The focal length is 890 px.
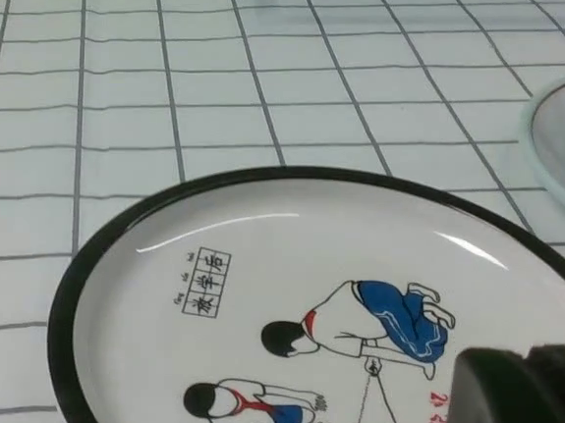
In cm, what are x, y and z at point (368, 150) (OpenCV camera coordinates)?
(4.1, -2.9, 42.9)

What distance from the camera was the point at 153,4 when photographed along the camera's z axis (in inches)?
21.67

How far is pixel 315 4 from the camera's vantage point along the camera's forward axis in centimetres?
56.2

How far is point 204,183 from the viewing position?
0.35 m

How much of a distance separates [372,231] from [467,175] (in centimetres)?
8.0

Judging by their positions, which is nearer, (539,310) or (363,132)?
(539,310)

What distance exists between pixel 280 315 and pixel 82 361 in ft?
0.25

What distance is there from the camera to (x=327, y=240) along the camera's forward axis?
0.35 m

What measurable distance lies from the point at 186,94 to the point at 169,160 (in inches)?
2.50

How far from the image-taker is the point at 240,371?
0.974 feet

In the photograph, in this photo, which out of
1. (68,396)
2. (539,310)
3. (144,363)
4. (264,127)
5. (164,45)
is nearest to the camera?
(68,396)

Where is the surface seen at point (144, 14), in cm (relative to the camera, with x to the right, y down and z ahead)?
(-8.4, -12.1, 53.6)

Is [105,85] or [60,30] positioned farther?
[60,30]

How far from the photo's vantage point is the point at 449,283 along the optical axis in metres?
0.34

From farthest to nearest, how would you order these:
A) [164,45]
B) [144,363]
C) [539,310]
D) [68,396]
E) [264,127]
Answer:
[164,45] → [264,127] → [539,310] → [144,363] → [68,396]

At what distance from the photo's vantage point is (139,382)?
28.7cm

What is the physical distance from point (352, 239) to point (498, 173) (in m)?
0.10

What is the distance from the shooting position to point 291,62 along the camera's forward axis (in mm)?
500

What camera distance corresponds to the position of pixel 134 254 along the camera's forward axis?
32.9 centimetres

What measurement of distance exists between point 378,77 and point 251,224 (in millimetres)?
170

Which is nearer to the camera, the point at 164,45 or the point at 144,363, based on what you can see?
the point at 144,363

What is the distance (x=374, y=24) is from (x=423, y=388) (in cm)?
30.1

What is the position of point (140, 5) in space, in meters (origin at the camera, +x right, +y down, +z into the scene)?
(-0.089, -0.129, 0.546)
